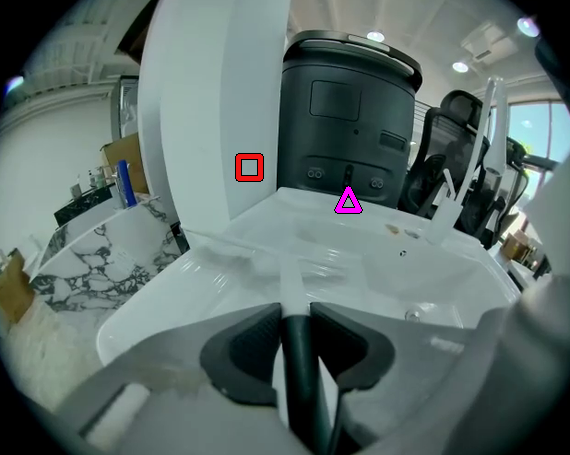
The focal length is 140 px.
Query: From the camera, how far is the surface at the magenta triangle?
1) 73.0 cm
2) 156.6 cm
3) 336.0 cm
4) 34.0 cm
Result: 4
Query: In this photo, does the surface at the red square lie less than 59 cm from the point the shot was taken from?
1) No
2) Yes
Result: 2
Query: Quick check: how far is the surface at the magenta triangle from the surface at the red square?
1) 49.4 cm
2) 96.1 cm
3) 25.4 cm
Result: 3
